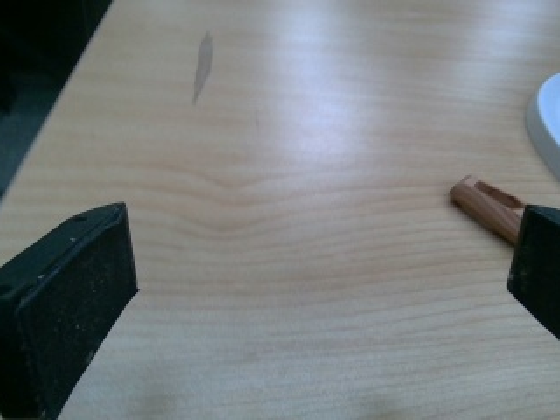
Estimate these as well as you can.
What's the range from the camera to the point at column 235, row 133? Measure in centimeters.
20.4 cm.
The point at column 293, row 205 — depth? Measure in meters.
0.172 m.
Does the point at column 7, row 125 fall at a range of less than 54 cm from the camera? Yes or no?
No.
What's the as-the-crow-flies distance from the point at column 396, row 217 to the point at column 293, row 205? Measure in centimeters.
4.7 cm.
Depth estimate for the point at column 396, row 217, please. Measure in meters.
0.173 m.
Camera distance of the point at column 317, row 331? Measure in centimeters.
13.2 cm.
